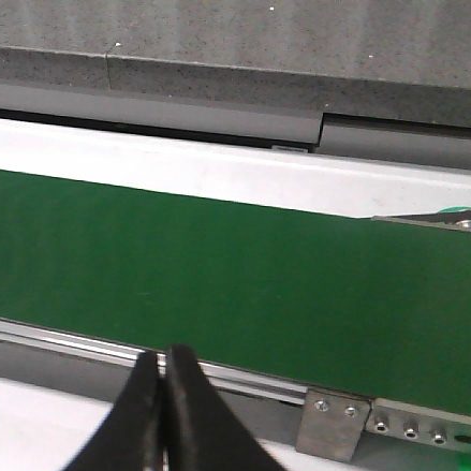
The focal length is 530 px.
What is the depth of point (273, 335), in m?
0.320
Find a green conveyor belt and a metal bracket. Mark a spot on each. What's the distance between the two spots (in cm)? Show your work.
Green conveyor belt: at (371, 308), depth ≈ 33.2 cm
Metal bracket: at (333, 417), depth ≈ 30.3 cm
Gap across the image ≈ 6.8 cm
Depth gap = 33.2 − 30.3 = 2.9 cm
Straight-line distance = √(gap across the image² + depth gap²) = √(6.8² + 2.9²) = 7.4 cm
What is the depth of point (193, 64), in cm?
52.9
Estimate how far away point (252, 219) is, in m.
0.396
